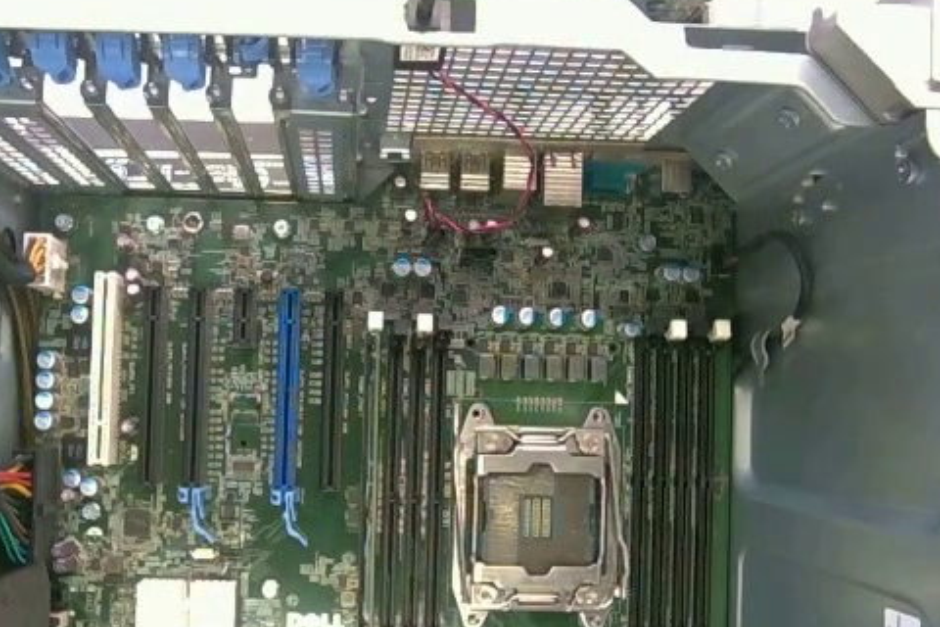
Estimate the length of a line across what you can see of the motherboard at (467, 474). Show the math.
Physical size ≈ 30.6 cm
Edge pixels: (63, 485), (727, 467)
Size in the image = √((727 - 63)² + (485 - 467)²) = 664 px
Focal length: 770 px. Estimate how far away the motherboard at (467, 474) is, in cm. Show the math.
Distance = focal length × physical size / size in the image = 770 × 30.6 / 664 = 35.5 cm
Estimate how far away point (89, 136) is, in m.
0.282
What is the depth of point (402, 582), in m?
0.353
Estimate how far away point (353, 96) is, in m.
0.252
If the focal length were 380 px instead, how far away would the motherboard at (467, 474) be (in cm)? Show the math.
Distance = focal length × physical size / size in the image = 380 × 30.6 / 664 = 17.5 cm
